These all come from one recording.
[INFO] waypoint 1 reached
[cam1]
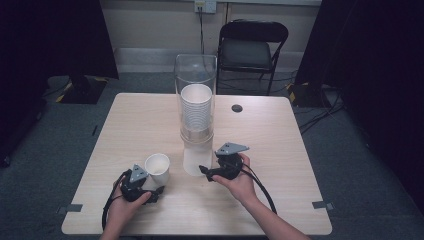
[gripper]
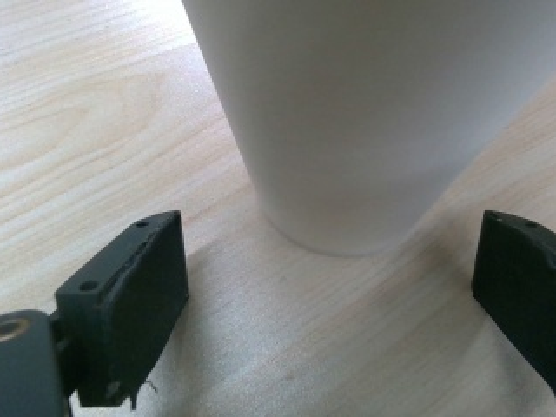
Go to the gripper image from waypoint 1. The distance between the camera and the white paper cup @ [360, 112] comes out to 1.7 in.
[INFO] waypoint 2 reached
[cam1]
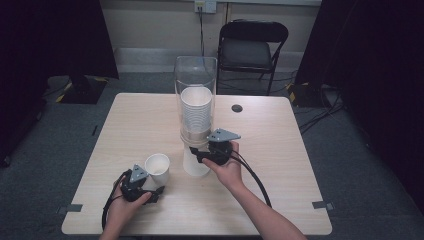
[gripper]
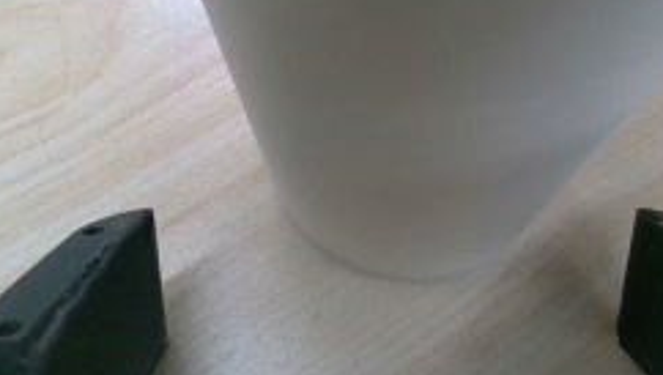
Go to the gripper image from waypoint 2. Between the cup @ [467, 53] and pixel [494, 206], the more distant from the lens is pixel [494, 206].
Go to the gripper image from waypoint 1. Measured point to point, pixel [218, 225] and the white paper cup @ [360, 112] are 3.0 in apart.
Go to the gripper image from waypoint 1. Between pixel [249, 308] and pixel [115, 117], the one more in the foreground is pixel [249, 308].
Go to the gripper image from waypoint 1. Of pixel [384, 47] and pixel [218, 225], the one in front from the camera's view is pixel [384, 47].
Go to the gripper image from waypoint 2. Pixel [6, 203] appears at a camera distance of 4.5 in.
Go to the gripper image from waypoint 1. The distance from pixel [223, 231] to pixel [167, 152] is 1.4 in.
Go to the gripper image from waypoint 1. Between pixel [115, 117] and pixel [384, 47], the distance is 4.7 in.
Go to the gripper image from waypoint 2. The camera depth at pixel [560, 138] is 2.3 in.
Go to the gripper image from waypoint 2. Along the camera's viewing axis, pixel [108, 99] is 5.0 in out.
